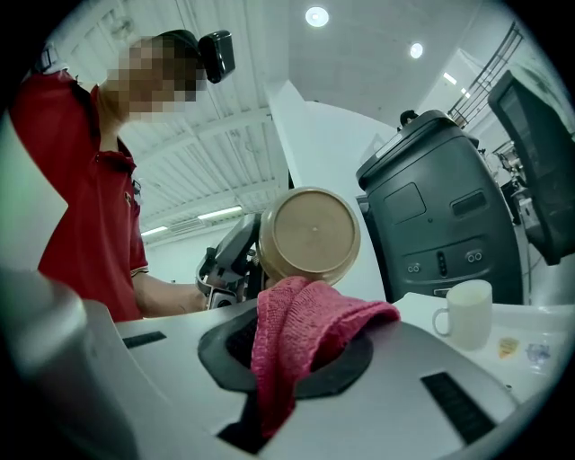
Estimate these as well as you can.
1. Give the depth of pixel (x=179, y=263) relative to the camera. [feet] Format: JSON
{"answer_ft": 12.0}
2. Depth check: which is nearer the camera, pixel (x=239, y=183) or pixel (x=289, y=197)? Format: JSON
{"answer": "pixel (x=289, y=197)"}
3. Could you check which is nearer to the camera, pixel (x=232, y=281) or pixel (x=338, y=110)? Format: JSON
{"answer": "pixel (x=232, y=281)"}
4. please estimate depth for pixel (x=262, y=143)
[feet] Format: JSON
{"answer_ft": 6.7}
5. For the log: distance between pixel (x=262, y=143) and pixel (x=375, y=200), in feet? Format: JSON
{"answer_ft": 7.0}
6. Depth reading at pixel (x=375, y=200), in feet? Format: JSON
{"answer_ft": 1.8}
